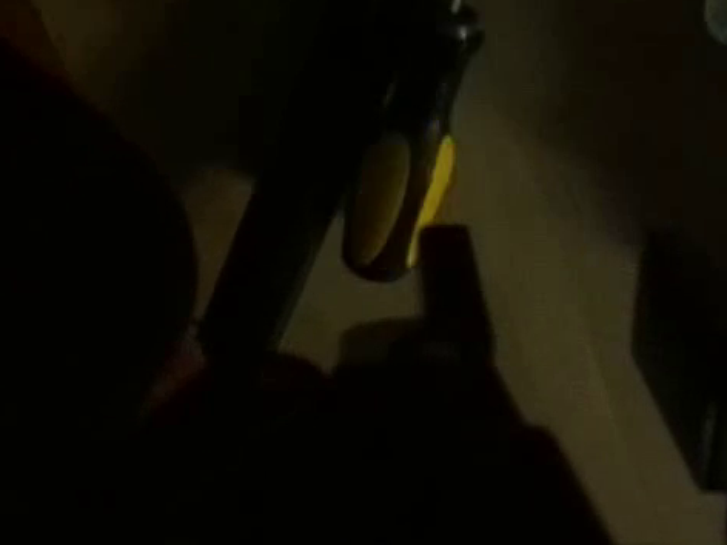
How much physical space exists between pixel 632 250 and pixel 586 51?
0.069m

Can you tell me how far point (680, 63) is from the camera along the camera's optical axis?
337mm

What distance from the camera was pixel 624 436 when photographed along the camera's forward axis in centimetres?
40.5

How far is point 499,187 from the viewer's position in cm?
37.2

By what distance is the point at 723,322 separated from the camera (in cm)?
13.9

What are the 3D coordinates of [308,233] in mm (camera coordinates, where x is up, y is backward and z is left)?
(13, -371, 18)

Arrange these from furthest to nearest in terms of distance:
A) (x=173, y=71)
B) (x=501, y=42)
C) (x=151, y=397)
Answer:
(x=173, y=71), (x=501, y=42), (x=151, y=397)

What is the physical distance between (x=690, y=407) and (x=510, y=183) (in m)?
0.228

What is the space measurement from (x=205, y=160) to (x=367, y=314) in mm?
80

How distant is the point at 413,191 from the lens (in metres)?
0.343

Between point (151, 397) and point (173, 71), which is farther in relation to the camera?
point (173, 71)

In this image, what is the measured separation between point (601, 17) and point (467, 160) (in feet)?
0.211

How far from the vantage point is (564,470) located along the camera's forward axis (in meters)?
0.100

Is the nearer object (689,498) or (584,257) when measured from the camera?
(584,257)

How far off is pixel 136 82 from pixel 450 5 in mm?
118

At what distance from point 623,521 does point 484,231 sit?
0.125 m

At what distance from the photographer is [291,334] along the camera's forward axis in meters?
0.421

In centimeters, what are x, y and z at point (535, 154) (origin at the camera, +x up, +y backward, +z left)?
(3.8, -36.4, -5.5)

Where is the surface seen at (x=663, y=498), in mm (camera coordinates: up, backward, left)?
(-80, -413, -107)

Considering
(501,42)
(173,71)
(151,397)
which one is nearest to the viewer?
(151,397)

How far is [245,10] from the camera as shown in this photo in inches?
14.39

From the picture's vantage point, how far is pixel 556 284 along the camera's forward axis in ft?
1.257
